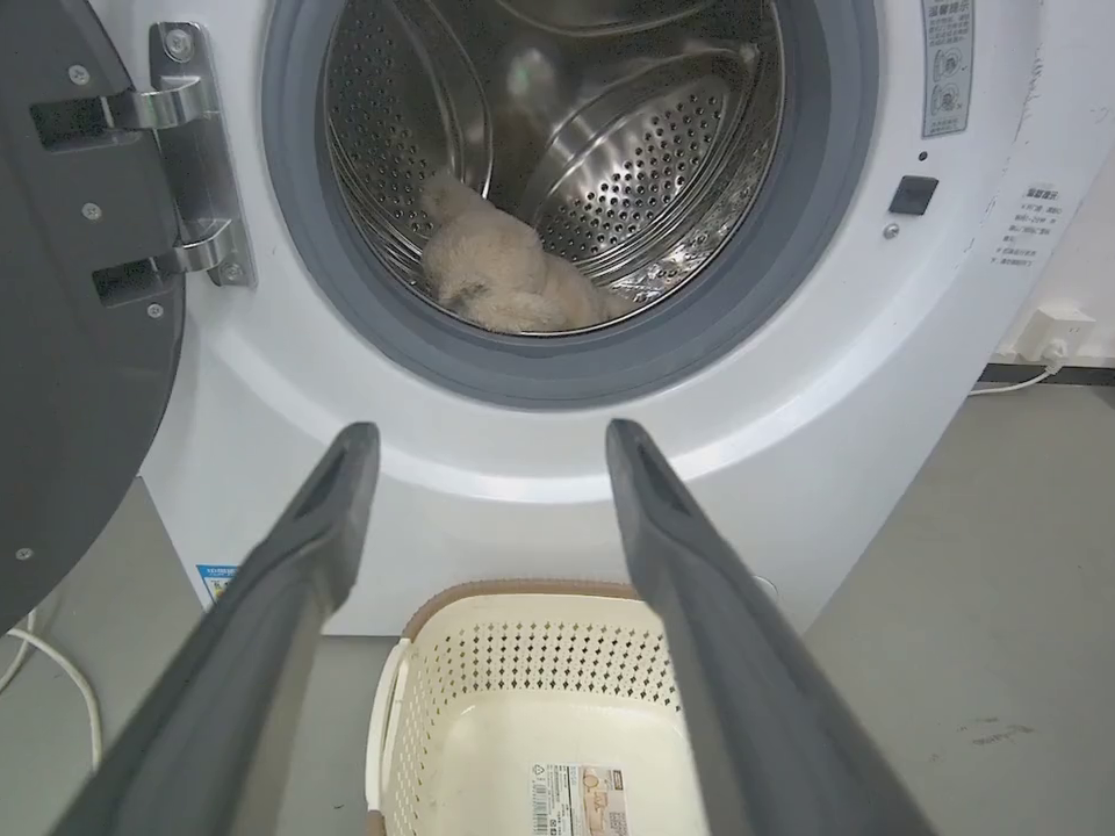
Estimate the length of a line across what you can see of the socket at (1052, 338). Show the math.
Real size ≈ 10.9 cm
Opposite edges: (1039, 362), (1070, 307)
Size in pixels = sqrt((1070 - 1039)^2 + (362 - 307)^2) = 63 px
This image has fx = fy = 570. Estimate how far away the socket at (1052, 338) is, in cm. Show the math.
Distance from the camera = focal length * real size / size in pixels = 570 * 10.9 / 63 = 98.6 cm
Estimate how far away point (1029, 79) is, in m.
0.277
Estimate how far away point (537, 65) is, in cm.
62.3
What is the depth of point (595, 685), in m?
0.549
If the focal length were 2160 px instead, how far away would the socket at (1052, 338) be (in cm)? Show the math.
Distance from the camera = focal length * real size / size in pixels = 2160 * 10.9 / 63 = 373.7 cm
